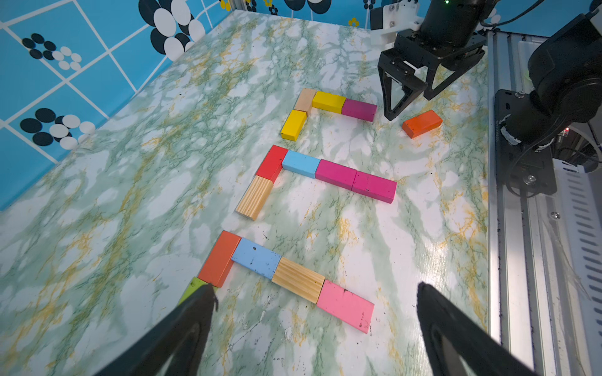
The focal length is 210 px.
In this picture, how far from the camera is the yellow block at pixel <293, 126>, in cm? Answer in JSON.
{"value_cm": 38.0}
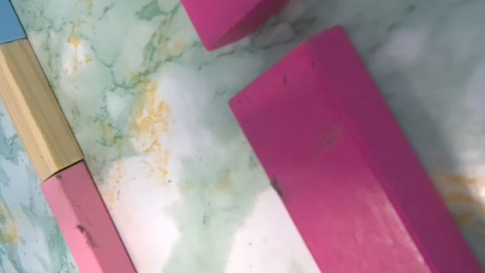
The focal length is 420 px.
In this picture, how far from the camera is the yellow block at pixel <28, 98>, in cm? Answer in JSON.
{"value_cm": 18.8}
